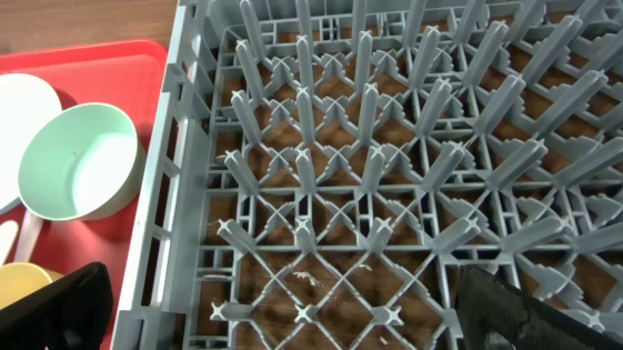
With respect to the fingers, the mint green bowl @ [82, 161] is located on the left.
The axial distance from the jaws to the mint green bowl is 265 mm.
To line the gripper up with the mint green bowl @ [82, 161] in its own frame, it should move 213 mm to the left and 98 mm down.
